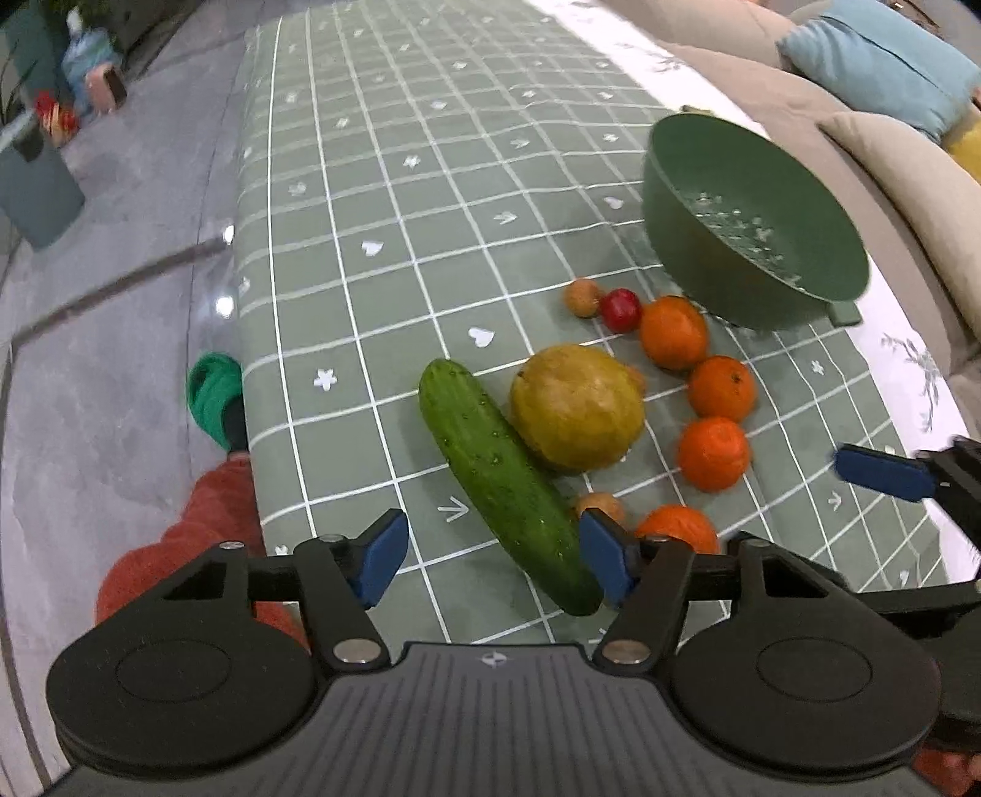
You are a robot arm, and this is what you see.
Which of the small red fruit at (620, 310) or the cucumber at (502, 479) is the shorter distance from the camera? The cucumber
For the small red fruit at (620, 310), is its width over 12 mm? Yep
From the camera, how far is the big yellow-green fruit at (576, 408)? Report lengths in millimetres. Approximately 203 mm
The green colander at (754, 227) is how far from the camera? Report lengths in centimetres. Approximately 34.6 cm
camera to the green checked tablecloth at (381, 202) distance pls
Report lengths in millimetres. Approximately 319 mm
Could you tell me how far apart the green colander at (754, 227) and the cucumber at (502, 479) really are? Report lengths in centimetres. Approximately 33.7 cm
